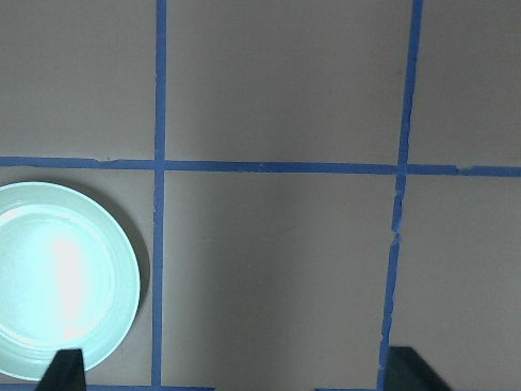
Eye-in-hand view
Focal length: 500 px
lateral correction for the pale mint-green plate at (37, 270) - Left
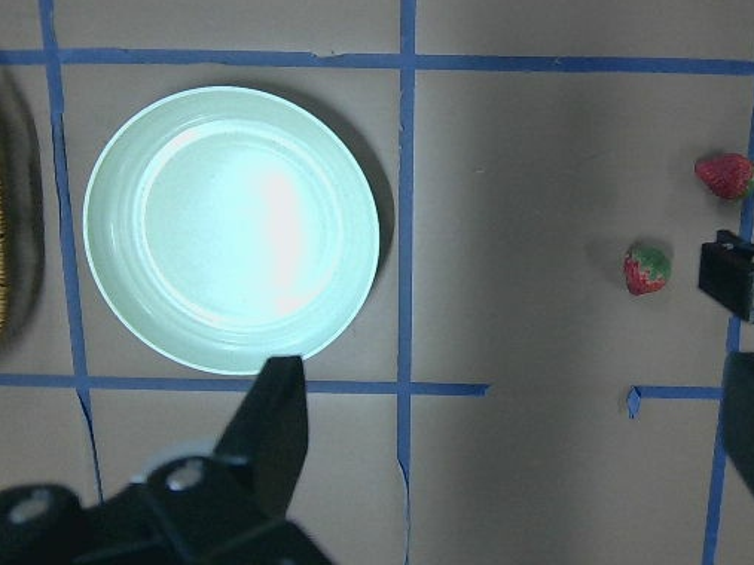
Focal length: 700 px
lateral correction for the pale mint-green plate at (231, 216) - Left
